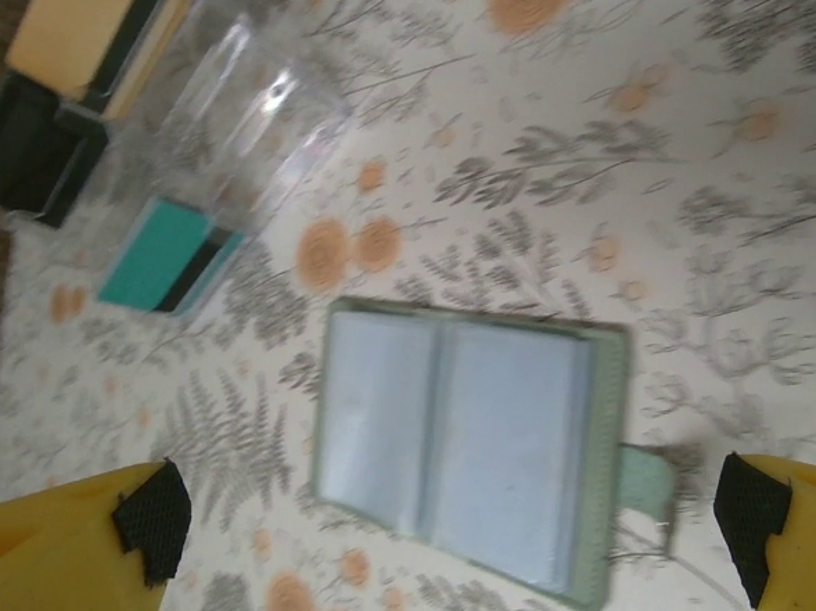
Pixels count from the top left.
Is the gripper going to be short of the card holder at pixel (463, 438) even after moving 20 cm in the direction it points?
No.
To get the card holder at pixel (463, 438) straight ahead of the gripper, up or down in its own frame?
Down.
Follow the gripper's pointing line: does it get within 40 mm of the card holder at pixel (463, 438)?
No.
